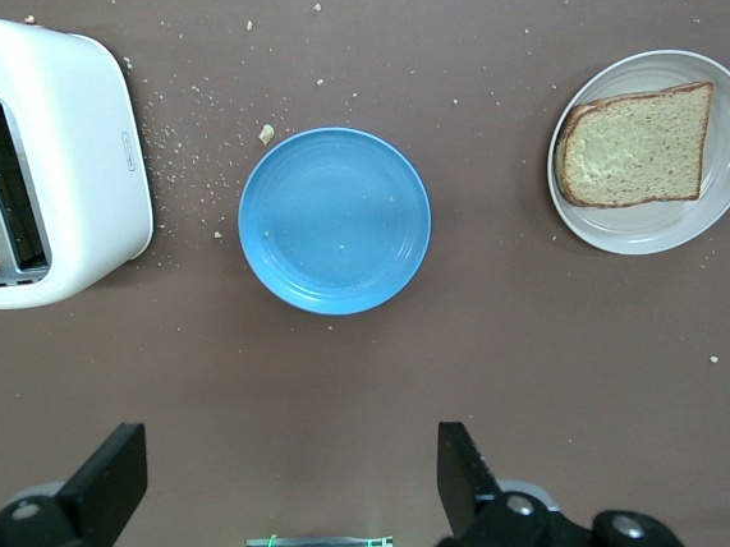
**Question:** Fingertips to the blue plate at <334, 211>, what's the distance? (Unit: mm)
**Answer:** From the fingertips, the distance to the blue plate at <334, 211> comes to 375 mm.

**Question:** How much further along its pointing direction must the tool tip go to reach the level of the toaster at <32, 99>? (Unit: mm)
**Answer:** Looking down the gripper's axis, the fingertips are behind the toaster at <32, 99> by 205 mm.

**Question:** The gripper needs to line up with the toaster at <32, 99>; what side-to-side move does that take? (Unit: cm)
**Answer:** The side offset from the fingertips to the toaster at <32, 99> works out to 20.2 cm to the left.

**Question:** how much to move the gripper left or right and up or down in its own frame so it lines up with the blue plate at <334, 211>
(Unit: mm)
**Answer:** The in-plane displacement from the gripper axis to the blue plate at <334, 211> amounts to 19 mm to the right and 67 mm up.

